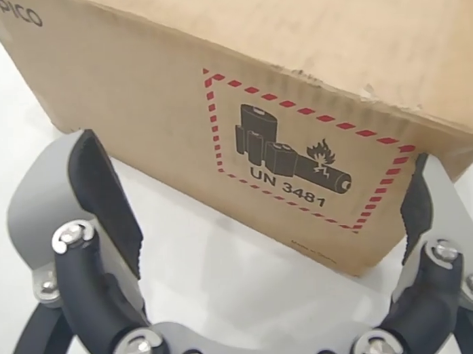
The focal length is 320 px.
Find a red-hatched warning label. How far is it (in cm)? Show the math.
Pixel: (293, 161)
Edges: (209, 123), (387, 189)
Size in the image = sqrt((387 - 209)^2 + (189 - 123)^2) = 190 px
Physical size ≈ 9.3 cm
Distance from the camera = focal length * physical size / size in the image = 320 * 9.3 / 190 = 15.7 cm
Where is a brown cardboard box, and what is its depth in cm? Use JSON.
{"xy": [254, 4], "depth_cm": 14.0}
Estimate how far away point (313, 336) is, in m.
0.20
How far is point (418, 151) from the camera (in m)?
0.13
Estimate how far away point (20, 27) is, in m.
0.19
